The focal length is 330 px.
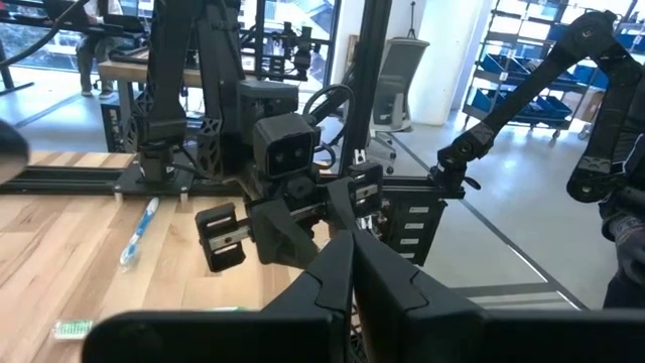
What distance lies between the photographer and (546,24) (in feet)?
13.055

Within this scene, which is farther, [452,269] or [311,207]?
[452,269]

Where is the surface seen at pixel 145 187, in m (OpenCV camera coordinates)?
(-0.316, 0.004, 0.573)

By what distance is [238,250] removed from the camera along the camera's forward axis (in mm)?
301

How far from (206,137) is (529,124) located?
17.815 ft

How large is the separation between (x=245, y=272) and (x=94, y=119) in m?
3.636

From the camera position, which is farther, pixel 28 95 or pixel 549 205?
pixel 28 95

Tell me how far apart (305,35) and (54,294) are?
2.183 m

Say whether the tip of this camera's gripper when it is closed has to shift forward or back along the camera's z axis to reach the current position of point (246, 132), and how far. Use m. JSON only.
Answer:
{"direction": "forward", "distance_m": 0.238}

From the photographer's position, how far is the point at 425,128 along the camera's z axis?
452.8 centimetres

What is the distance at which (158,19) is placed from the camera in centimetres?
42.2

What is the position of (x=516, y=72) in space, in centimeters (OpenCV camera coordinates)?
(246.4, -144.7, 415.5)

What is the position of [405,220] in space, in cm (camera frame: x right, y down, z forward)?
(18.0, 7.9, 72.7)

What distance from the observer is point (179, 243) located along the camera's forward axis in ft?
1.582

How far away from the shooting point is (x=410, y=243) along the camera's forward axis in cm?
75.7

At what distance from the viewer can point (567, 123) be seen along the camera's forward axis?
178.23 inches

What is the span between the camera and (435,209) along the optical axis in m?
0.725

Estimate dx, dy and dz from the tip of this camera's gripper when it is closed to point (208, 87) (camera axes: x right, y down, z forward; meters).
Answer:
(-0.145, -0.132, 0.268)

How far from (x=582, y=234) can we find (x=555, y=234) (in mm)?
242

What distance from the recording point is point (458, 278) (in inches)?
71.29

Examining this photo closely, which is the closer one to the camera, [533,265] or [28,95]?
[533,265]

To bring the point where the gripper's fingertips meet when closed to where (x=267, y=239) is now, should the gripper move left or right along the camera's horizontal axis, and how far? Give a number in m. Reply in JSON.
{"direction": "left", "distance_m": 0.058}

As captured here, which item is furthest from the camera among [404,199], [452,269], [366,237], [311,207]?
[452,269]

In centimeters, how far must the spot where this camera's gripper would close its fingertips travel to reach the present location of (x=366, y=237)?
1.1

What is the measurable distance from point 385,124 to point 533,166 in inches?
92.46

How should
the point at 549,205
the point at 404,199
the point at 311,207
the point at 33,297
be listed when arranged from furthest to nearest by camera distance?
the point at 549,205 → the point at 404,199 → the point at 33,297 → the point at 311,207

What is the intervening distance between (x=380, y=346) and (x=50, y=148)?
3.318 metres
